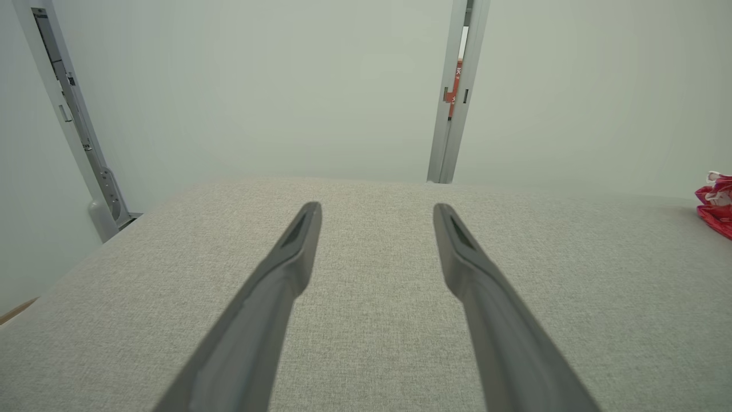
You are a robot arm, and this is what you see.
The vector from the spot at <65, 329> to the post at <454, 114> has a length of 79.0 cm.
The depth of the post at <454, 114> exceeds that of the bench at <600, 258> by 41.9 cm.
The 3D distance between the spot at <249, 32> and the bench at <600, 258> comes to 80.3 cm.
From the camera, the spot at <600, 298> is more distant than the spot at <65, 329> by 4.4 cm.
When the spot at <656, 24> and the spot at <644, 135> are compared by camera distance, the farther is the spot at <644, 135>.
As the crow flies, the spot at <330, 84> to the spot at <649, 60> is 79.9 cm.
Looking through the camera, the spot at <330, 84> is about 71.5 cm away.
